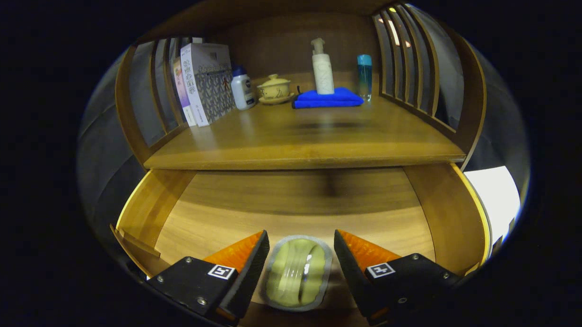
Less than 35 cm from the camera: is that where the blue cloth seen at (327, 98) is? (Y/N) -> Y
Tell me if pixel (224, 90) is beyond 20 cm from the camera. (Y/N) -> Y
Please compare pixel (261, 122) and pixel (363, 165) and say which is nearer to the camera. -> pixel (363, 165)
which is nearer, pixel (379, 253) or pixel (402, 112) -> pixel (379, 253)
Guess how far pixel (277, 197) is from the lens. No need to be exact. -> 24 cm
